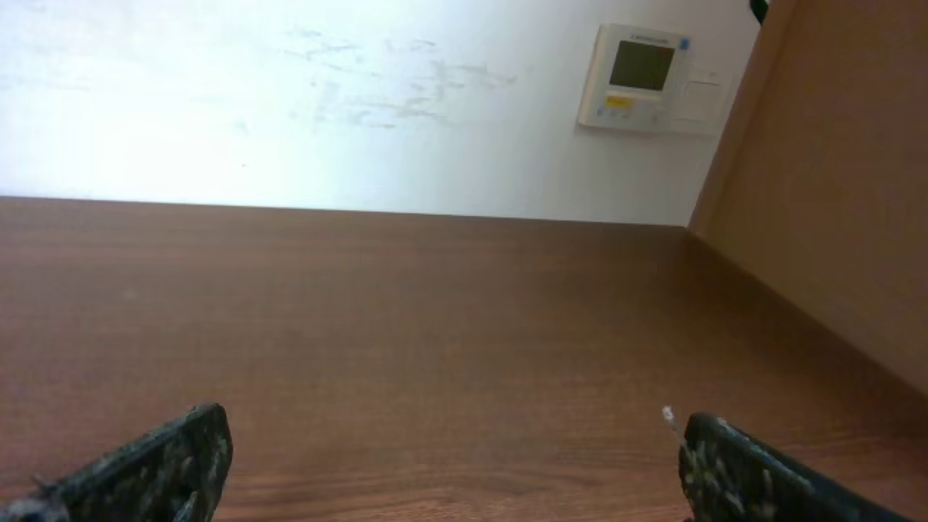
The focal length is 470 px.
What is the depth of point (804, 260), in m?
0.584
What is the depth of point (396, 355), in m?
0.383
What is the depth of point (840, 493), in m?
0.062
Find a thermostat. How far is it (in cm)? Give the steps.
Location: (635, 77)
Edge pixels: (627, 130), (643, 30)
Apparent size = √((643 - 627)² + (130 - 30)²) = 101 px
Real size ≈ 12.5 cm
Distance from the camera = focal length · real size / apparent size = 470 · 12.5 / 101 = 58.2 cm
